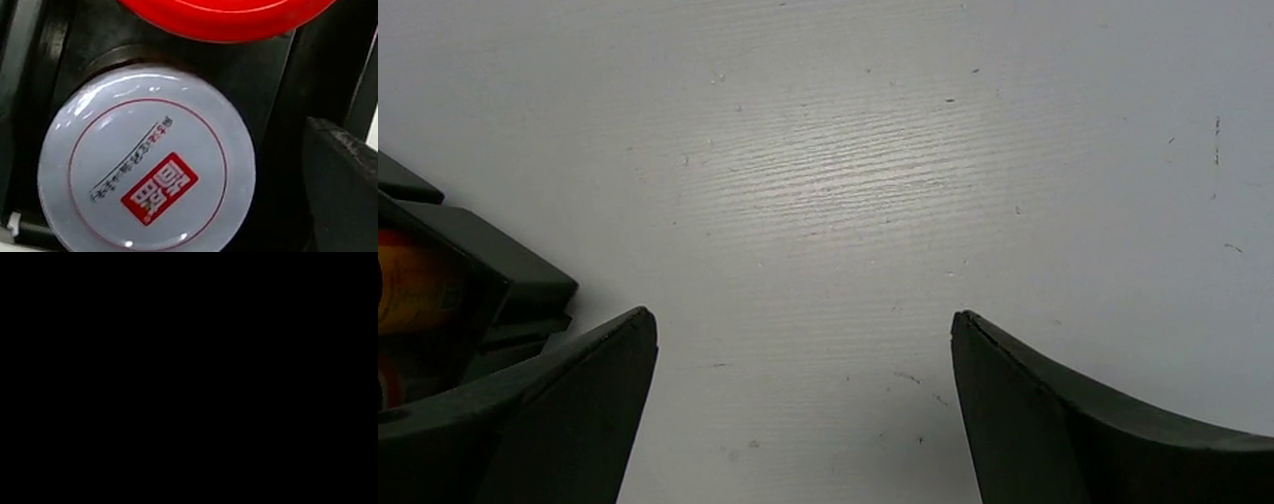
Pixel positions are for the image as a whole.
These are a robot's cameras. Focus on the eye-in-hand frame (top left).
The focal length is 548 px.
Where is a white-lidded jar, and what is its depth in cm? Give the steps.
Position in the image: (146, 169)
Edge pixels: (45, 142), (250, 200)
Span in the image = √((250 - 45)² + (200 - 142)²) = 213 px
Real span ≈ 5.3 cm
Distance from the camera = focal length × real span / span in the image = 548 × 5.3 / 213 = 13.6 cm
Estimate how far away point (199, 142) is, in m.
0.135
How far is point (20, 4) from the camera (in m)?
0.165
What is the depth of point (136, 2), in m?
0.107
